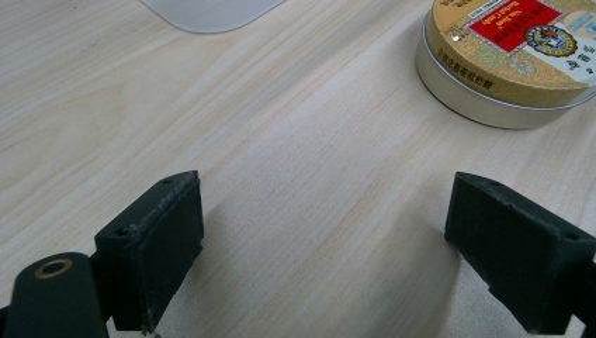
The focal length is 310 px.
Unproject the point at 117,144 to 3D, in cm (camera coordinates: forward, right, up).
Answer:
(12.0, -7.2, 1.0)

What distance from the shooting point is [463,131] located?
4.87 inches

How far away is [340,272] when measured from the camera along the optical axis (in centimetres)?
9.8

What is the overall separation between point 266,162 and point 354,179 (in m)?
0.034

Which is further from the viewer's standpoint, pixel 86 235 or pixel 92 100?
pixel 92 100

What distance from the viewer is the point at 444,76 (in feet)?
0.390

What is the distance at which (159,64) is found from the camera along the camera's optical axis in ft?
0.460

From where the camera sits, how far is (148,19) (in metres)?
0.155

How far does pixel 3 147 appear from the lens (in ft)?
0.393

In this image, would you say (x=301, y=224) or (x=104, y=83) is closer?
(x=301, y=224)

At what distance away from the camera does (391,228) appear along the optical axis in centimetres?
10.5

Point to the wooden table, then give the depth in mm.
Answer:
(281, 141), 121 mm

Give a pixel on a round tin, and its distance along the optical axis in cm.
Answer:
(509, 59), 10.9 cm

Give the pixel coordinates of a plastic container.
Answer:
(211, 13)

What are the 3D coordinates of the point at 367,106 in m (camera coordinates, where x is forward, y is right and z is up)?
(0.129, 0.029, 0.027)

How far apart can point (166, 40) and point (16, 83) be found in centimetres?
6.7

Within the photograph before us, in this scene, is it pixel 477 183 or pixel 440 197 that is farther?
pixel 440 197

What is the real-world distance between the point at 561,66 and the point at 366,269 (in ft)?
0.324

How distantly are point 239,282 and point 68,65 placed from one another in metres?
0.129

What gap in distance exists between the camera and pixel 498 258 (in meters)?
0.073
